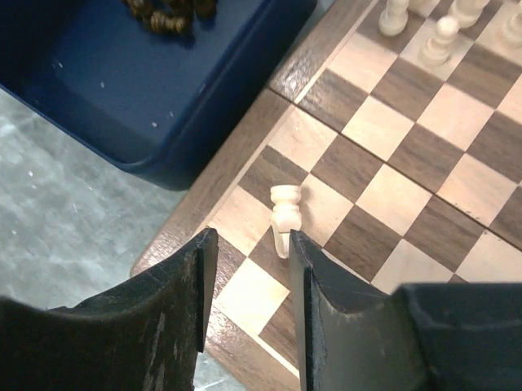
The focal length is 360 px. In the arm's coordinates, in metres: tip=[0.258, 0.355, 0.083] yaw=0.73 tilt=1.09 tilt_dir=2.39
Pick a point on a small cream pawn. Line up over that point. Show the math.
Small cream pawn: pixel (285, 195)
Spot straight below the gripper: (272, 246)
Gap right in the picture ≈ 0.009 m
Gap up in the picture ≈ 0.025 m
Picture right, in the arm's axes = (cos(yaw), sin(yaw)) = (cos(0.73), sin(0.73)) = (0.745, 0.667)
Picture up, in the arm's axes = (-sin(yaw), cos(yaw)) = (-0.667, 0.745)
Move = gap right × picture right + gap up × picture up = 0.009 × (0.745, 0.667) + 0.025 × (-0.667, 0.745) = (-0.010, 0.025) m
Target = tip + move = (0.258, 0.355) + (-0.010, 0.025) = (0.248, 0.380) m
Distance to move = √((-0.010)² + 0.025²) = 0.027 m
Lined up before the move (within 0.02 m)? 0.027 ≥ 0.02, so no
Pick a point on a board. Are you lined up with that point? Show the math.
Board: pixel (444, 158)
Spot straight below the gripper: (272, 246)
Gap right in the picture ≈ 0.096 m
Gap up in the picture ≈ 0.046 m
Picture right, in the arm's axes = (cos(yaw), sin(yaw)) = (cos(0.73), sin(0.73)) = (0.745, 0.667)
Picture up, in the arm's axes = (-sin(yaw), cos(yaw)) = (-0.667, 0.745)
Move = gap right × picture right + gap up × picture up = 0.096 × (0.745, 0.667) + 0.046 × (-0.667, 0.745) = (0.041, 0.098) m
Target = tip + move = (0.258, 0.355) + (0.041, 0.098) = (0.299, 0.453) m
Distance to move = √(0.041² + 0.098²) = 0.106 m
Lined up (within 0.02 m)? 0.106 ≥ 0.02, so no
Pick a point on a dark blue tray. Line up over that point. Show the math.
Dark blue tray: pixel (148, 95)
Spot straight below the gripper: (272, 246)
Gap right in the picture ≈ -0.095 m
Gap up in the picture ≈ 0.112 m
Picture right, in the arm's axes = (cos(yaw), sin(yaw)) = (cos(0.73), sin(0.73)) = (0.745, 0.667)
Picture up, in the arm's axes = (-sin(yaw), cos(yaw)) = (-0.667, 0.745)
Move = gap right × picture right + gap up × picture up = -0.095 × (0.745, 0.667) + 0.112 × (-0.667, 0.745) = (-0.145, 0.020) m
Target = tip + move = (0.258, 0.355) + (-0.145, 0.020) = (0.113, 0.375) m
Distance to move = √((-0.145)² + 0.020²) = 0.146 m
Lined up before the move (within 0.02 m)? 0.146 ≥ 0.02, so no
